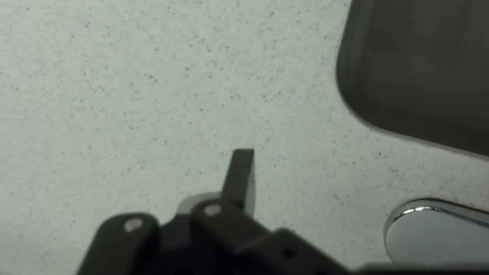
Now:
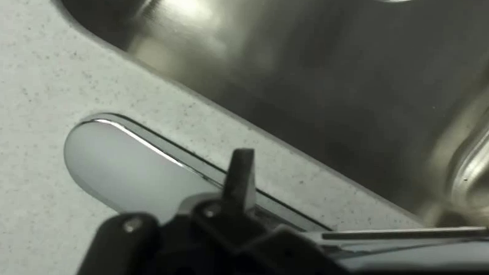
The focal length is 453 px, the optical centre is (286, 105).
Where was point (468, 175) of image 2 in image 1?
out of view
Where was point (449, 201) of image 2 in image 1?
out of view
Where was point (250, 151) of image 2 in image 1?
on the gripper
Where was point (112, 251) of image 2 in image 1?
on the gripper
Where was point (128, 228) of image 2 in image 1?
on the gripper
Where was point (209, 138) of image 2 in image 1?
out of view
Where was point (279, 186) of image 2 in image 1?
out of view
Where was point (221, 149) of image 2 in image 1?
out of view
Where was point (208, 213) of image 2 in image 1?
on the gripper
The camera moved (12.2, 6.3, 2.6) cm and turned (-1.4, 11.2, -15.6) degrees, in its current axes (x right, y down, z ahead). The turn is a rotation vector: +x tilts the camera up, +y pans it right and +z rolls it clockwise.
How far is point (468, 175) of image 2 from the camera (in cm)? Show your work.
Match in image 1: out of view, so can't triangulate
Depth by eye ≈ 41.9 cm
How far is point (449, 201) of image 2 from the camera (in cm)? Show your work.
Match in image 1: out of view, so can't triangulate
Depth by eye ≈ 42.0 cm
